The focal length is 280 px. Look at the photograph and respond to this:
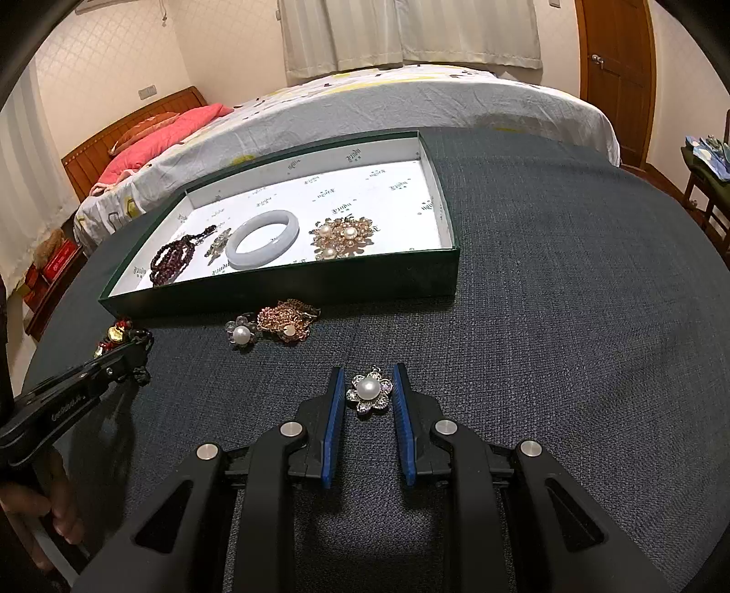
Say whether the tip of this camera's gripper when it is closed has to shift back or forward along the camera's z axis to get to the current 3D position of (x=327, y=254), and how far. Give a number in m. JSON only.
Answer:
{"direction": "forward", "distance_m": 0.056}

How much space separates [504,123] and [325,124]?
1.148ft

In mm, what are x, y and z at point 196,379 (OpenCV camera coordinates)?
(-108, 46, 148)

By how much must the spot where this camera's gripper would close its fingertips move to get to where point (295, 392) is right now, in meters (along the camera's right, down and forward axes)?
(-0.038, 0.007, 0.004)

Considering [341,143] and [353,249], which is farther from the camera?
[341,143]

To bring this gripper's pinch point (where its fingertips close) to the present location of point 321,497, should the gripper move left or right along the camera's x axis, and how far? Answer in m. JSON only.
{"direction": "left", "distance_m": 0.021}

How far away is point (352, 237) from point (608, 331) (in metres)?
0.17

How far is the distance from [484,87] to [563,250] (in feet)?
1.39

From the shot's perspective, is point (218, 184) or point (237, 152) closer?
point (218, 184)

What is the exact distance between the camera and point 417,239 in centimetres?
18.8

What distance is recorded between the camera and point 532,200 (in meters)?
0.20

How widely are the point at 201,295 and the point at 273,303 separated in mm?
53

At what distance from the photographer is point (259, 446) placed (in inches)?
2.67

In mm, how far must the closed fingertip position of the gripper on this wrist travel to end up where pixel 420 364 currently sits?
26

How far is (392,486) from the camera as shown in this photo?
3.82 inches

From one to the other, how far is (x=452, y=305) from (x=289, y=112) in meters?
0.56

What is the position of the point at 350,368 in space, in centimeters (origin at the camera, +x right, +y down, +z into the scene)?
(-0.9, 3.1, 13.6)

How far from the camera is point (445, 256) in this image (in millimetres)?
130

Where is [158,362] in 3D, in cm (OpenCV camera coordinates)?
(-15.7, 4.2, 16.2)

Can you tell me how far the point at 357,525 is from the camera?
8.8cm

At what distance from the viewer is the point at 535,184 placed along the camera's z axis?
22.0 centimetres

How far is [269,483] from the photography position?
0.06 meters

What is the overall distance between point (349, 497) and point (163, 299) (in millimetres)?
184

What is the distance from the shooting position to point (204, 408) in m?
0.13

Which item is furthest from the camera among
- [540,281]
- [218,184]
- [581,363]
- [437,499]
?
[218,184]

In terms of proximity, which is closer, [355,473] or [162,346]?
[355,473]

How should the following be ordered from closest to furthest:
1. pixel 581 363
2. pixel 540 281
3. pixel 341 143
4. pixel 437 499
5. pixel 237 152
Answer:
1. pixel 437 499
2. pixel 581 363
3. pixel 540 281
4. pixel 341 143
5. pixel 237 152
